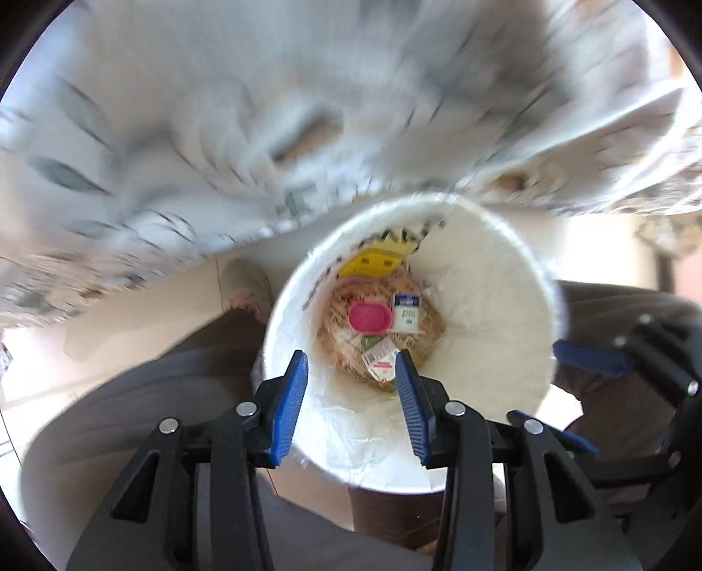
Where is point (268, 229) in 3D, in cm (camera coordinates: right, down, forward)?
(-5.9, -4.3, 17.5)

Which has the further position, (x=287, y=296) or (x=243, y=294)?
(x=243, y=294)

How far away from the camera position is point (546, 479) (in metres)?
0.042

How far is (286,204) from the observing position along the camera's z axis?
0.464 feet

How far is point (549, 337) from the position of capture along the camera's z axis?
192 millimetres

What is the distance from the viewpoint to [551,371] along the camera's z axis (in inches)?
7.27

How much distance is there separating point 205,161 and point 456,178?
0.144 metres

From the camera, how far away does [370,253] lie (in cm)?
28.4

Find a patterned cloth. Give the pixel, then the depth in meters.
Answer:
[219,110], 0.047 meters

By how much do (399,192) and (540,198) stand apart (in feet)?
0.383

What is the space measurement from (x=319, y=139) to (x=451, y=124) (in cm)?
4.9

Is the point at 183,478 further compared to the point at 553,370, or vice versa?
the point at 553,370

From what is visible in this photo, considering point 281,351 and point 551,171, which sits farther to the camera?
point 281,351

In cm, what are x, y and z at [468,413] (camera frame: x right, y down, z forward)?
(3.6, 3.8, 7.3)

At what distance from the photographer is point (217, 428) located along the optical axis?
0.210 feet

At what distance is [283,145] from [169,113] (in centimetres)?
4.2

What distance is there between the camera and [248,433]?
0.068 meters

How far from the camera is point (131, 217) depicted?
73 mm
